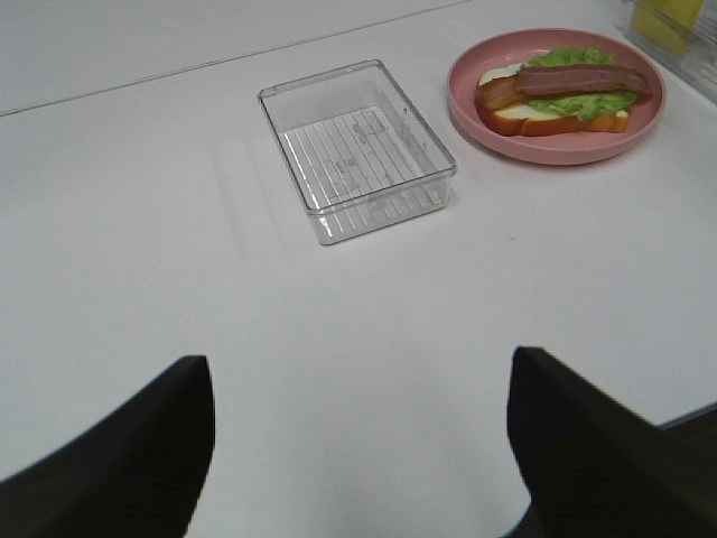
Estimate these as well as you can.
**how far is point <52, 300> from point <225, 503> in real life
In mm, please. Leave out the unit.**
236

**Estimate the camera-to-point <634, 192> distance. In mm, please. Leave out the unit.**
494

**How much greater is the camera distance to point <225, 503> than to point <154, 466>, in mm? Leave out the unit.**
256

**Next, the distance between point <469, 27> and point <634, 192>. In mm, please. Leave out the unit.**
324

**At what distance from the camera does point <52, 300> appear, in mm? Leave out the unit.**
461

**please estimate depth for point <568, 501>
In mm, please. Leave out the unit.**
94

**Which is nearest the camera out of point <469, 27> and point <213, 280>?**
point <213, 280>

